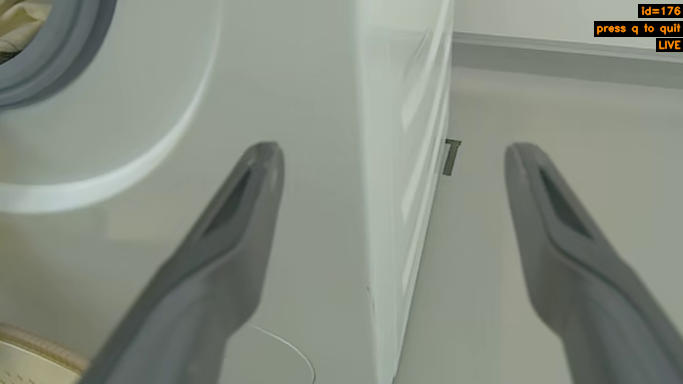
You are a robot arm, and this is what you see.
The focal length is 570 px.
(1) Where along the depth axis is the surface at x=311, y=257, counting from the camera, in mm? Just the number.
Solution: 314
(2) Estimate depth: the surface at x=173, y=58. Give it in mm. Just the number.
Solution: 266
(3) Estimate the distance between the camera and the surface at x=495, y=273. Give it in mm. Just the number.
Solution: 540
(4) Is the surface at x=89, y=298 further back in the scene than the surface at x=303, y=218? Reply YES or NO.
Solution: YES
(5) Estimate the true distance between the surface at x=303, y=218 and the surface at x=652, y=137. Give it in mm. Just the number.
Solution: 576
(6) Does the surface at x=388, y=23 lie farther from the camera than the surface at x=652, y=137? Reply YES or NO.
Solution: NO
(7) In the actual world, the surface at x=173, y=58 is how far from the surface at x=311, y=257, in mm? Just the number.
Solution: 125
